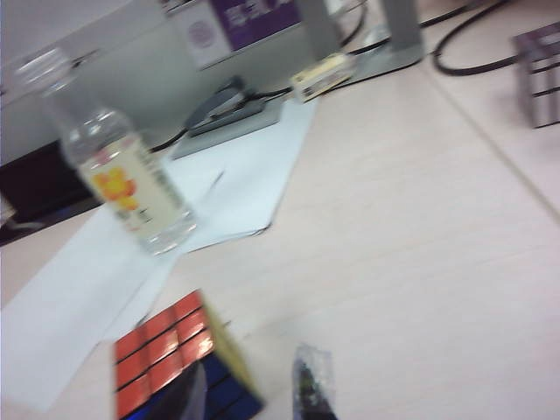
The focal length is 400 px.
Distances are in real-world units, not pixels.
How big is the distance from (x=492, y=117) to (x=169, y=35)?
46.1 centimetres

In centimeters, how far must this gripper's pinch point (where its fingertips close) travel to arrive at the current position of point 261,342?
17.8

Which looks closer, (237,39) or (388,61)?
(388,61)

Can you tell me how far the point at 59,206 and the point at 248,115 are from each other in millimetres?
353

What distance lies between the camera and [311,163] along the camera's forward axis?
424 mm

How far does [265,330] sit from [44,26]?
762 millimetres

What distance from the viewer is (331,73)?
54.5 centimetres

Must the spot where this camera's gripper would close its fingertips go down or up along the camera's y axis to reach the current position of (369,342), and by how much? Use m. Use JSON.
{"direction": "down", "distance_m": 0.041}

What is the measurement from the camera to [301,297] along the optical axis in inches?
11.06

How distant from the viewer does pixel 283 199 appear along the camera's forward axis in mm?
390

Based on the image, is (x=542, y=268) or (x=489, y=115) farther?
(x=489, y=115)

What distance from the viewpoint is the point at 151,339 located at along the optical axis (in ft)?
0.735

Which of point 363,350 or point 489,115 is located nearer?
point 363,350

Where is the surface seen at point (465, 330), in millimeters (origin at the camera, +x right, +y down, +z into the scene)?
(96, 65, 214)

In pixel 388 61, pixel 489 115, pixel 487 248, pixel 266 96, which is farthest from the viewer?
pixel 266 96

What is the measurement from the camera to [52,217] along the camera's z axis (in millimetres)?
637

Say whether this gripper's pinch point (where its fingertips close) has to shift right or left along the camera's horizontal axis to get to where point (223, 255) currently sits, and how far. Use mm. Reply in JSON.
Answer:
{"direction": "left", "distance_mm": 47}

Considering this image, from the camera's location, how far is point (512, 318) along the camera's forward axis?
0.209 m

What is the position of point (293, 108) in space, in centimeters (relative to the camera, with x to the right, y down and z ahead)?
(1.2, -14.3, 56.5)

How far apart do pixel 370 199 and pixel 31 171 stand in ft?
1.997

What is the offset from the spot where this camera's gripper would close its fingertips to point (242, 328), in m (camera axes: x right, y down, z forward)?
(-0.021, 0.048, 0.187)

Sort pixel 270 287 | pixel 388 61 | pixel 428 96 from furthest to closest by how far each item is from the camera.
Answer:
pixel 388 61, pixel 428 96, pixel 270 287

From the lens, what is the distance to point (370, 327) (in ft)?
0.785

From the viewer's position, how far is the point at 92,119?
1.132 feet

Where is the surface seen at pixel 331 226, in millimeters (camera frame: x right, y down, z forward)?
(38, 14, 329)

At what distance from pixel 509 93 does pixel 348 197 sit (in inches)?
7.10

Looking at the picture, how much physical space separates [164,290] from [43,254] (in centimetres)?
28.4
